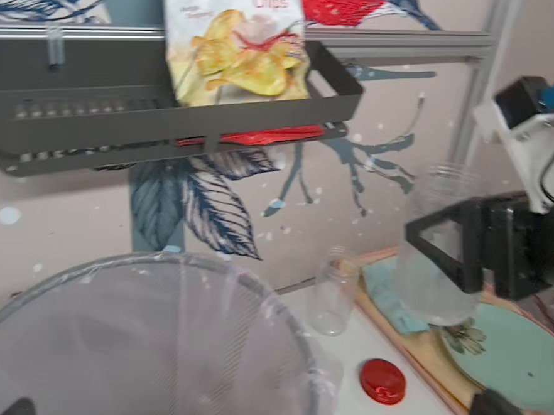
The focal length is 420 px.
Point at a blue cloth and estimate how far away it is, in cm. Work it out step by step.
Pixel: (381, 271)
Opposite edges: (375, 262), (409, 334)
Apparent size = √((409 - 375)² + (334 - 262)²) = 80 px
Actual size ≈ 13.7 cm
Depth = focal length × actual size / apparent size = 420 × 13.7 / 80 = 71.9 cm
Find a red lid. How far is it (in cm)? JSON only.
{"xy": [381, 378], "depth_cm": 60.0}
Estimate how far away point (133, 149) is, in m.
0.424
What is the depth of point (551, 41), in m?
0.706
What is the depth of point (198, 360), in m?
0.381
